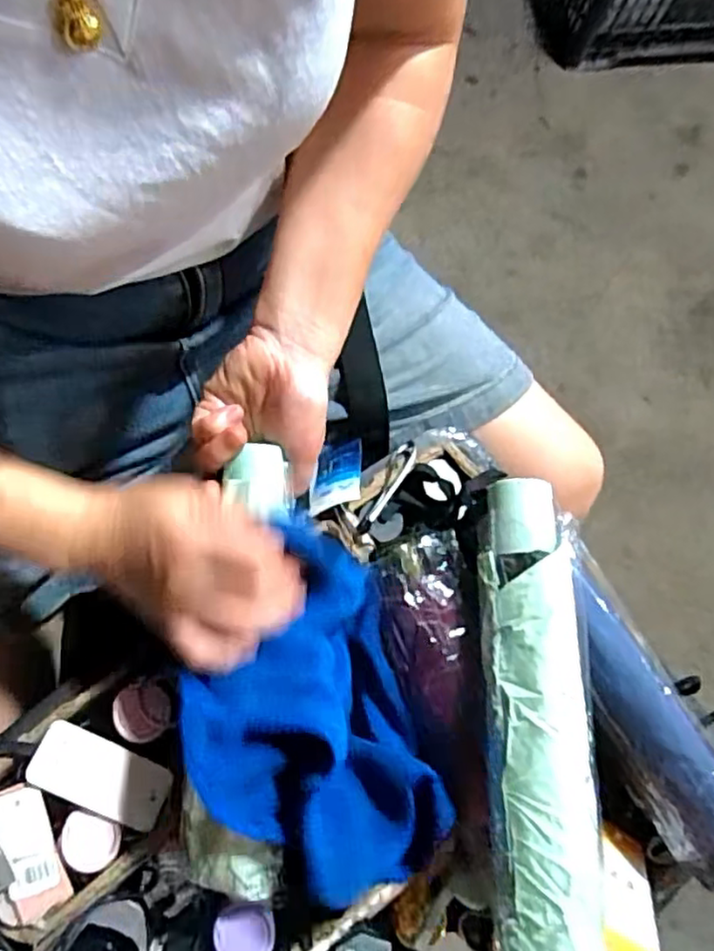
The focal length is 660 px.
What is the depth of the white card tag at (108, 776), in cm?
43.1
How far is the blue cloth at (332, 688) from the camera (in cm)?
39.3
